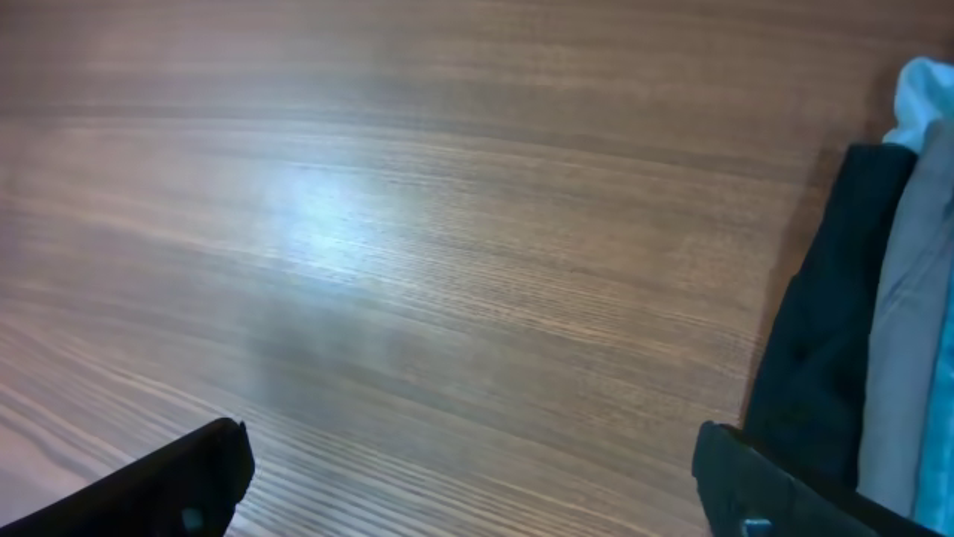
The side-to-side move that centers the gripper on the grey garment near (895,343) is 0.250 metres to the right.
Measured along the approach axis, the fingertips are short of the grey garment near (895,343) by 0.170 metres.
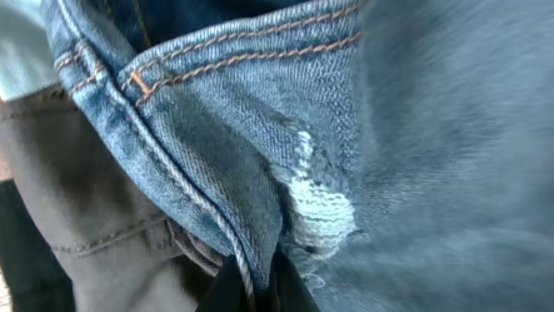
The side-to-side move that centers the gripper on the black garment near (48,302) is 0.067 metres to the left.
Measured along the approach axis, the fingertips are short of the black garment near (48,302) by 0.023 metres.
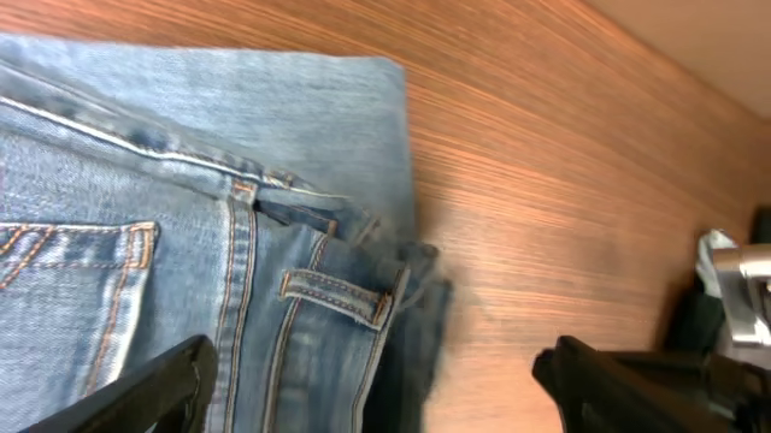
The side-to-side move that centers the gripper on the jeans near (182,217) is 0.096 metres to the left.
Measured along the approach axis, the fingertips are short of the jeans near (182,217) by 0.095 metres.
